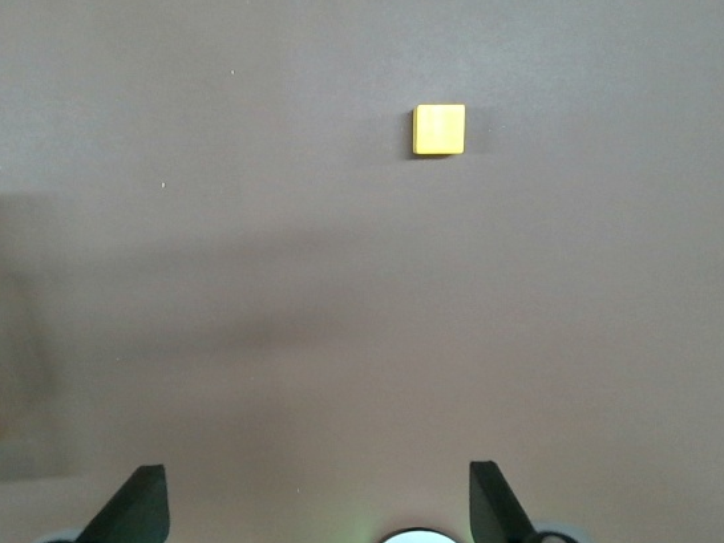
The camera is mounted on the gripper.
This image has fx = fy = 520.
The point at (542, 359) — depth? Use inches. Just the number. 25.4
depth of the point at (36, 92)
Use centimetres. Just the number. 57.9
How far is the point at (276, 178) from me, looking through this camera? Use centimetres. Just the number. 59.8
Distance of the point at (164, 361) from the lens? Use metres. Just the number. 0.657
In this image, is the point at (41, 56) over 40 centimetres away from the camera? yep
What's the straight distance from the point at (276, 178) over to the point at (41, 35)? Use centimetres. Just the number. 30.1
